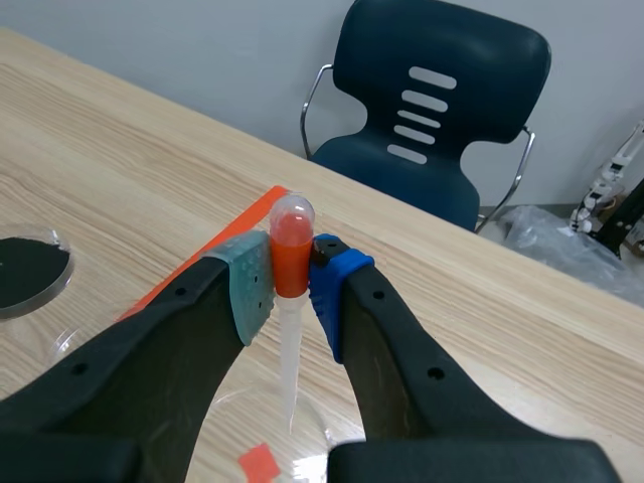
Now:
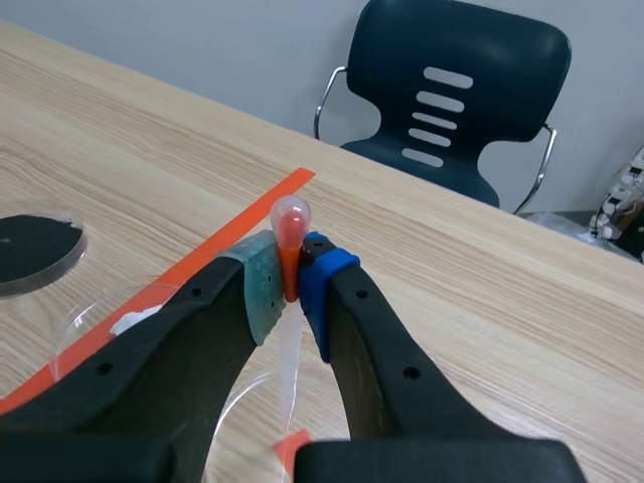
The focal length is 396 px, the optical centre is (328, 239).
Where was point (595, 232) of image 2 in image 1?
[575, 226]
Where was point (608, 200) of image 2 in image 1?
[589, 195]
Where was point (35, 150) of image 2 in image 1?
[23, 168]
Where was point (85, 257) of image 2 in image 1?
[72, 280]
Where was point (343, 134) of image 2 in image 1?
[330, 127]
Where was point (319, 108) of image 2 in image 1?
[306, 104]
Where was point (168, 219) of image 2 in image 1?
[150, 241]
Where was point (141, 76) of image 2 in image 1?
[125, 85]
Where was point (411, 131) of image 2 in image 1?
[396, 128]
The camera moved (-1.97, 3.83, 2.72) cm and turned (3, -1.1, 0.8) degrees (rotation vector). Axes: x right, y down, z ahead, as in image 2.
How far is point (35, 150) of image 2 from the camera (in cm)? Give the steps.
In image 1: (23, 168)
Lens distortion: small
Without the rotation = (23, 168) rotated by (-3, 1.1, -0.8) degrees = (36, 194)
Shift in y = 194 − 150 = 44 px
Pixels from centre = 194 − 239 = -45 px
Depth = (focal length × move down − pixels from centre × move ahead) ÷ shift = (396 × 3.83 − (-45) × 2.72) ÷ 44 = (1516.68 − (-122.4)) ÷ 44 = 1639.08 ÷ 44 = 37.3 cm
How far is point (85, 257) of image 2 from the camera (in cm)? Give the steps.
In image 1: (72, 280)
Lens distortion: small
Without the rotation = (72, 280) rotated by (-3, 1.1, -0.8) degrees = (82, 304)
Shift in y = 304 − 257 = 47 px
Pixels from centre = 304 − 239 = 65 px
Depth = (focal length × move down − pixels from centre × move ahead) ÷ shift = (396 × 3.83 − 65 × 2.72) ÷ 47 = (1516.68 − 176.8) ÷ 47 = 1339.88 ÷ 47 = 28.5 cm
